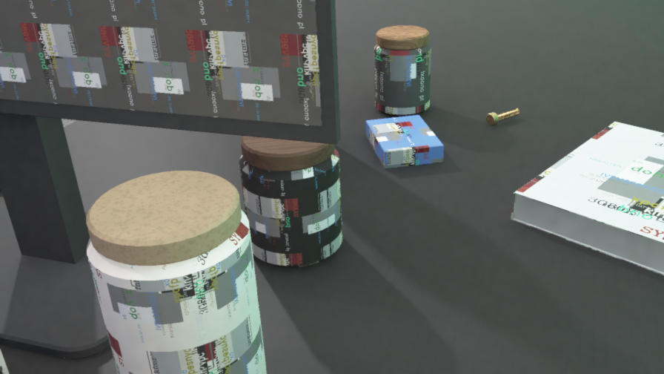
how far is the box @ (404, 142) from the jar @ (291, 199) in real life
In mm, please.
Around 236 mm.

How far into the scene is the box @ (404, 142), counting from the camera? In mm, please.
Around 707 mm.

What's the camera-distance offset of the point at (600, 139) beyond the point at (384, 329)? In mm, please.
Around 205 mm.

need distance the point at (391, 168) to the point at (15, 284)
In mm, please.
Around 375 mm.

Distance between the point at (384, 329) and the point at (608, 87) please
In mm, please.
Around 589 mm.

At what distance from the camera does the point at (15, 284) appear? In mm, please.
Around 520 mm.

